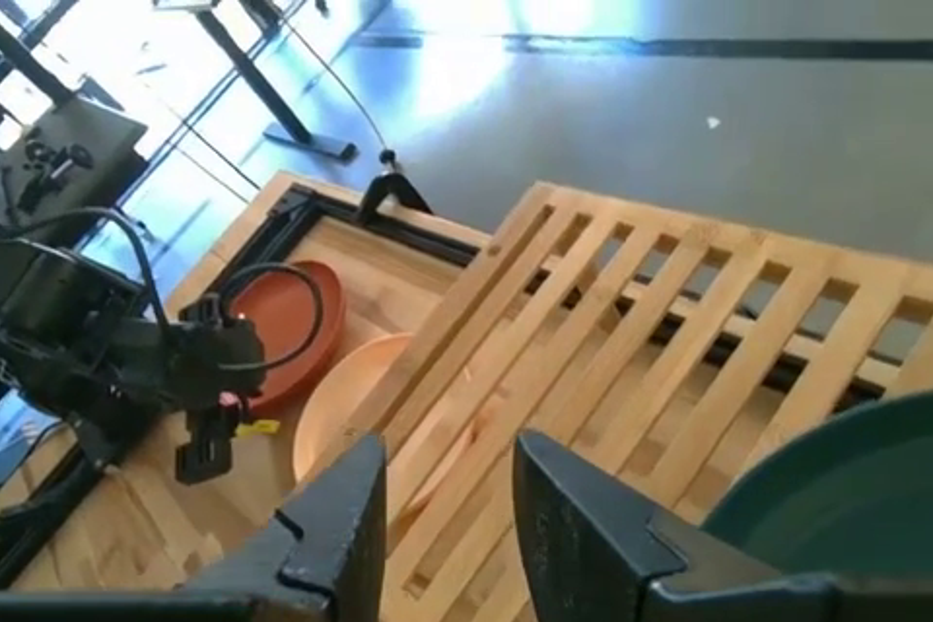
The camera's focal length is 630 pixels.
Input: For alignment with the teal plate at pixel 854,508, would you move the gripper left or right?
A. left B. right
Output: B
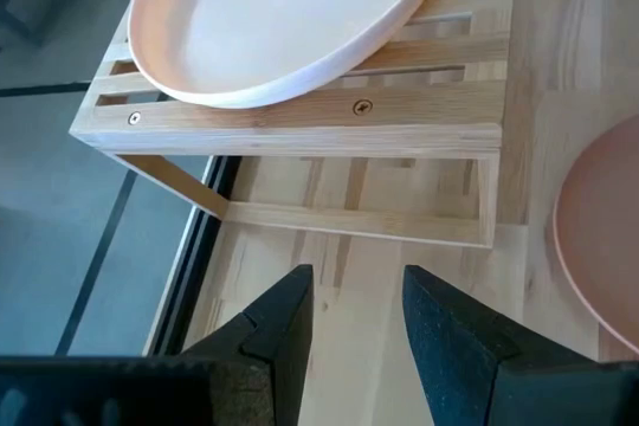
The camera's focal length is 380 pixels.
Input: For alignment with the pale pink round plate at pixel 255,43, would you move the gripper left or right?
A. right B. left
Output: B
